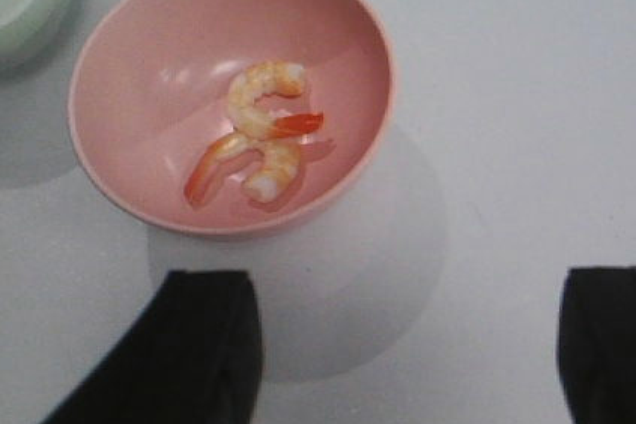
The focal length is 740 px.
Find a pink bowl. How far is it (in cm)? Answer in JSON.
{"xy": [158, 65], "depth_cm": 34.4}
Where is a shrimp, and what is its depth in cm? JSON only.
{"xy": [268, 77], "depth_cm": 35.8}
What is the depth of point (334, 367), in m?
0.315
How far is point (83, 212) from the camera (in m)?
0.347
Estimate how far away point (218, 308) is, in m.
0.106
